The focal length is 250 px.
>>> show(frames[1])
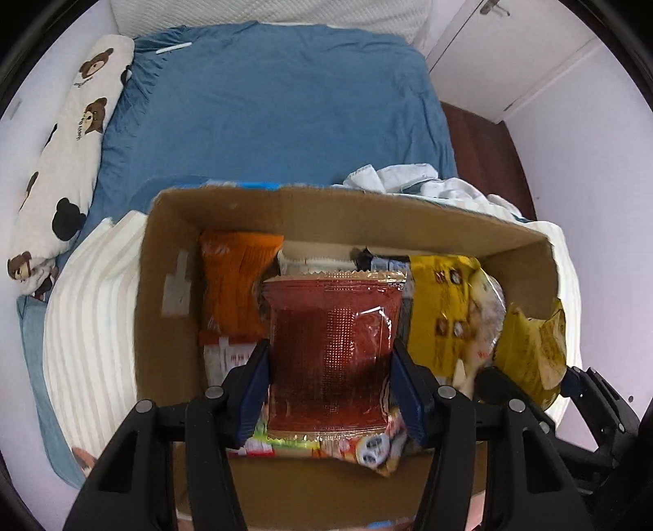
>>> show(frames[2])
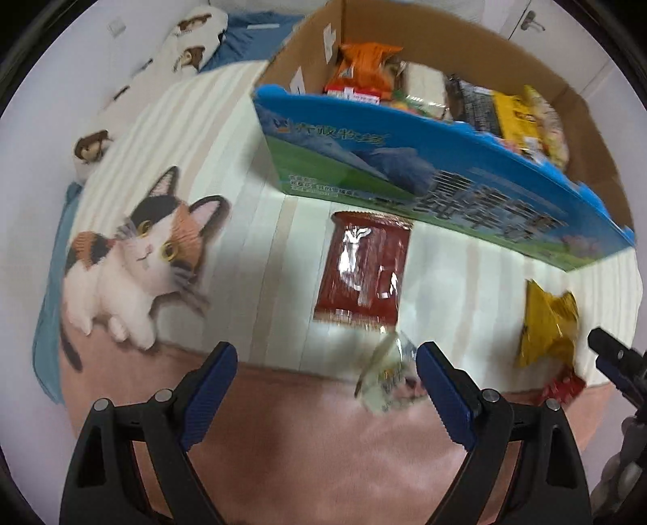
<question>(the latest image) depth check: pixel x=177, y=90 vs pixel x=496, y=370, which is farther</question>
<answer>It's pixel x=177, y=90.</answer>
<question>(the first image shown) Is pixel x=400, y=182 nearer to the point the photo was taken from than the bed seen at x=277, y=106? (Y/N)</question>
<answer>Y.</answer>
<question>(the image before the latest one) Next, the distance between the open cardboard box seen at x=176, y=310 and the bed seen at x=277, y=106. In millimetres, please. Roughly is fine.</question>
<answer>706 mm</answer>
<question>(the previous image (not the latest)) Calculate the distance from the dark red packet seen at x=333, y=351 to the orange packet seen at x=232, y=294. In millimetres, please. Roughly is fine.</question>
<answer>Straight line: 119 mm.</answer>
